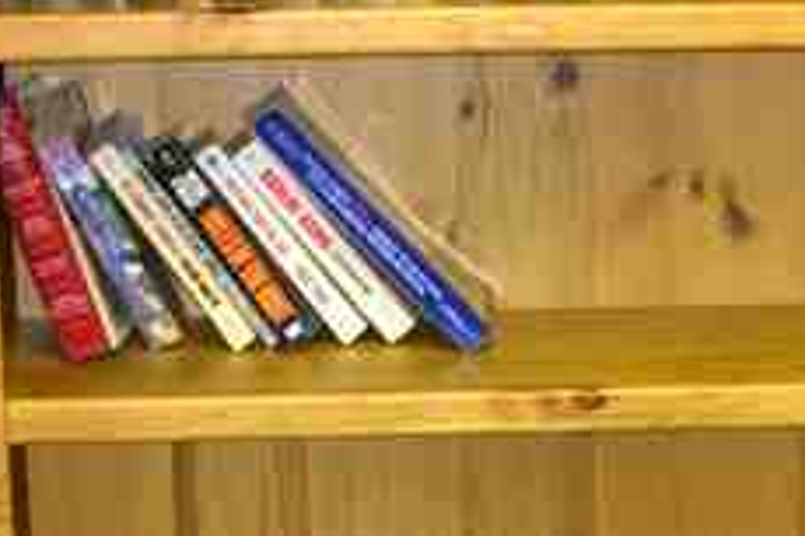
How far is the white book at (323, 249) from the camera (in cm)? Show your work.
Edge pixels: (242, 145), (406, 337)
True size: about 20.1 cm
Size in pixels = sqrt((406 - 242)^2 + (337 - 145)^2) = 253 px
Focal length: about 2610 px
Depth = focal length * true size / size in pixels = 2610 * 20.1 / 253 = 207.4 cm
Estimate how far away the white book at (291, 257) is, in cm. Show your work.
Edge pixels: (205, 144), (357, 342)
True size: about 19.9 cm
Size in pixels = sqrt((357 - 205)^2 + (342 - 144)^2) = 250 px
Depth = focal length * true size / size in pixels = 2610 * 19.9 / 250 = 207.8 cm
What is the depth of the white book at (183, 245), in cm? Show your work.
Edge pixels: (101, 141), (246, 349)
True size: about 20.2 cm
Size in pixels = sqrt((246 - 101)^2 + (349 - 141)^2) = 254 px
Depth = focal length * true size / size in pixels = 2610 * 20.2 / 254 = 207.6 cm
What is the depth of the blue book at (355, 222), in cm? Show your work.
Edge pixels: (264, 101), (479, 349)
True size: about 26.2 cm
Size in pixels = sqrt((479 - 264)^2 + (349 - 101)^2) = 328 px
Depth = focal length * true size / size in pixels = 2610 * 26.2 / 328 = 208.5 cm
